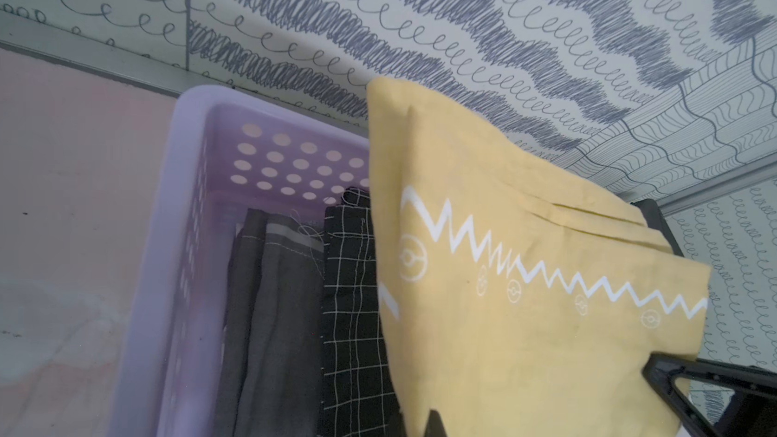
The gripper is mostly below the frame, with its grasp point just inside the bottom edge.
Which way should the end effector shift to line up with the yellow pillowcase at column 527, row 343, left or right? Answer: Right
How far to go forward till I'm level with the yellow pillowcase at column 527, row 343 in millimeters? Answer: ~61mm
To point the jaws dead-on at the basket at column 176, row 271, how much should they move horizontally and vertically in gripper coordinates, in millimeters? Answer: 88mm to the left, then 31mm up
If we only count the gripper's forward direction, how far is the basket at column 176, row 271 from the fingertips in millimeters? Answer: ~38mm
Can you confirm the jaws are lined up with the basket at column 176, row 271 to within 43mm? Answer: No
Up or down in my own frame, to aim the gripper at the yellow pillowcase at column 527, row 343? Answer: Down
